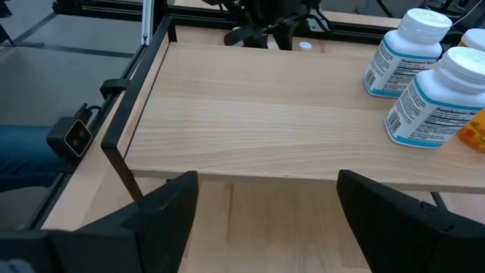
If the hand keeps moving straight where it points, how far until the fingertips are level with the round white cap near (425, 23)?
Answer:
138 millimetres
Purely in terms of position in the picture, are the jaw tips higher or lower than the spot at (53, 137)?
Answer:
lower
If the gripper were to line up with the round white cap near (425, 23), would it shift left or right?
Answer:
right
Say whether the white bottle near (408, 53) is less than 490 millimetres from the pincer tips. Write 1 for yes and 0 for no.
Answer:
1
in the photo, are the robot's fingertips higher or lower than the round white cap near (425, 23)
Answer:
lower
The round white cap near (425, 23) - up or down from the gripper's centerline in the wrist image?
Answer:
up
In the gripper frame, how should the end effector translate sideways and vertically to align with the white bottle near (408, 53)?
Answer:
right by 146 millimetres and up by 49 millimetres
